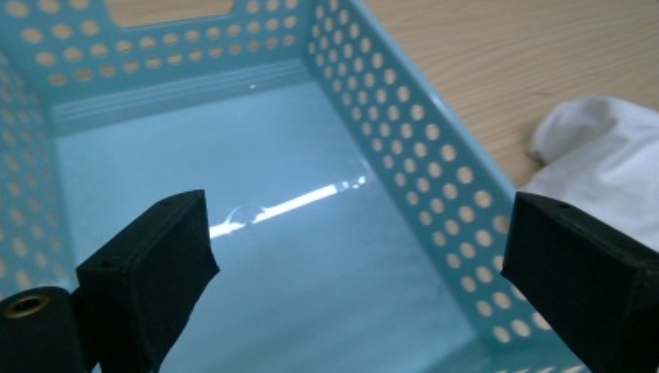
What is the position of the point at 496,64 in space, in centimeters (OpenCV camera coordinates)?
(16.9, -12.3, 36.6)

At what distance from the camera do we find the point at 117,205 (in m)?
0.218

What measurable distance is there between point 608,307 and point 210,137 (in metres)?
0.241

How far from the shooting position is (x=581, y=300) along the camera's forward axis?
0.239 feet

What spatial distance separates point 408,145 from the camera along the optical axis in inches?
8.68

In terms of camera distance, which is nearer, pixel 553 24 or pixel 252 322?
pixel 252 322

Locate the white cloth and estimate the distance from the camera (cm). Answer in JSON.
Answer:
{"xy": [614, 170], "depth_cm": 21.9}

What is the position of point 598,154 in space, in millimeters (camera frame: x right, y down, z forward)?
(169, -20, 228)

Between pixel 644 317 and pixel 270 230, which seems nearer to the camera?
pixel 644 317

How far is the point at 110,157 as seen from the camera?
23.4 centimetres

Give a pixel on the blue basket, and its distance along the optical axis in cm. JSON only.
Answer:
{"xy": [405, 149], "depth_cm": 22.3}

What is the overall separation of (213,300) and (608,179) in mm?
244

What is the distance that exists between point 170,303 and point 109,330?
1.3cm

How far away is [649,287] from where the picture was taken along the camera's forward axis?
0.200ft

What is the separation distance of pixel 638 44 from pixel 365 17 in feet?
1.367

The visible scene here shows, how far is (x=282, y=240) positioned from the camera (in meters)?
0.224

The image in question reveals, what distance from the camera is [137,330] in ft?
0.210

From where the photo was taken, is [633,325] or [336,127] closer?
[633,325]

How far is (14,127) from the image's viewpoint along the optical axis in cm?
18.3
